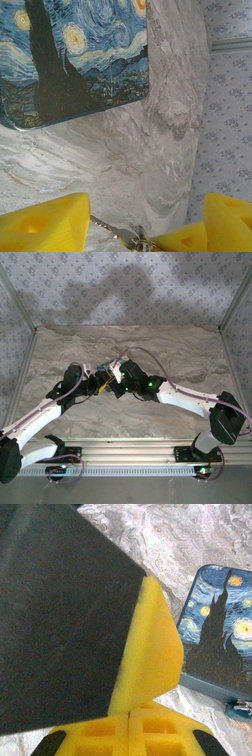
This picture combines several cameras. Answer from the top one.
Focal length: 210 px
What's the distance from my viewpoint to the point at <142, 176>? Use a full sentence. The point at <142, 176> has a depth from the camera of 43.3 centimetres.
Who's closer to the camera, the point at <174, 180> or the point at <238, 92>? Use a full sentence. Comparing the point at <174, 180> and the point at <238, 92>, the smaller distance from the camera belongs to the point at <174, 180>.
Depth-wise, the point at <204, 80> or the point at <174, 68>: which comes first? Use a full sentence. In the comparison between the point at <204, 80> and the point at <174, 68>, the closer to the camera is the point at <174, 68>.
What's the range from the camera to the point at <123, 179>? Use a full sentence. The distance from the camera to the point at <123, 179> is 37.4 centimetres.
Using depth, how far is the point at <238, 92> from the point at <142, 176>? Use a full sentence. In the real scene, the point at <238, 92> and the point at <142, 176> are separated by 51.9 centimetres, point to point.
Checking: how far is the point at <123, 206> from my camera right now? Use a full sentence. The depth of the point at <123, 206> is 38.2 centimetres.
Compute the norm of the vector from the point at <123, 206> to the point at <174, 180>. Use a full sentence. A string stretched from the point at <123, 206> to the point at <174, 180> would measure 25.2 centimetres.
